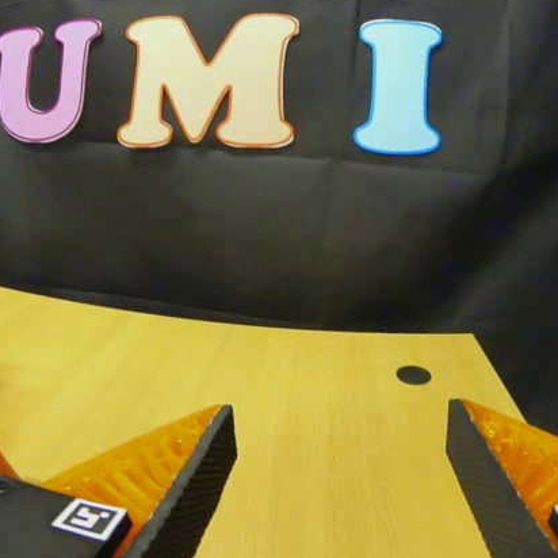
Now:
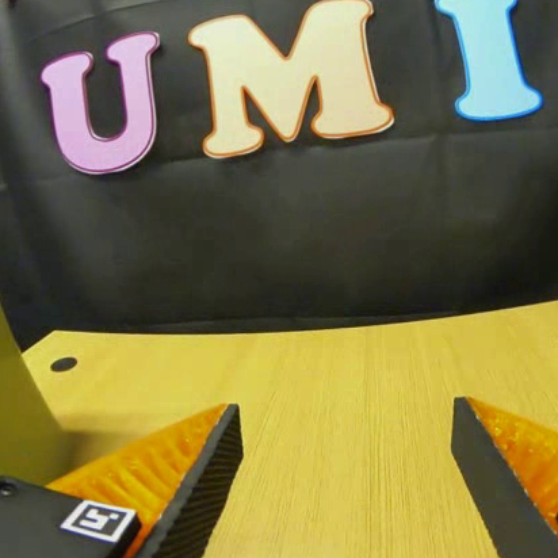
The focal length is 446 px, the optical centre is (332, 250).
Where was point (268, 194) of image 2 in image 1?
[168, 188]
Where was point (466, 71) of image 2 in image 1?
[372, 102]
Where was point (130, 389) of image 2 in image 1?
[7, 343]
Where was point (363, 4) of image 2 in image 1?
[291, 23]
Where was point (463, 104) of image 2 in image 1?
[362, 134]
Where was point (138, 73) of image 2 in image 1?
[77, 56]
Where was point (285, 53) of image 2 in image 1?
[207, 59]
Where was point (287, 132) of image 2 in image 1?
[194, 133]
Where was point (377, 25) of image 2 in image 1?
[299, 45]
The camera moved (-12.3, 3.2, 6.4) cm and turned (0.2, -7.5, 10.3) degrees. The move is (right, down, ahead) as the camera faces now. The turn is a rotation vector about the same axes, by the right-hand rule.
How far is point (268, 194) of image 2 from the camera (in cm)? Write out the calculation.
Same point in image 1: (168, 188)
Lens distortion: too large to triangulate
Depth ~ 80.8 cm
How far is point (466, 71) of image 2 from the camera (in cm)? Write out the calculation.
Same point in image 1: (372, 102)
Lens distortion: too large to triangulate
Depth ~ 73.0 cm
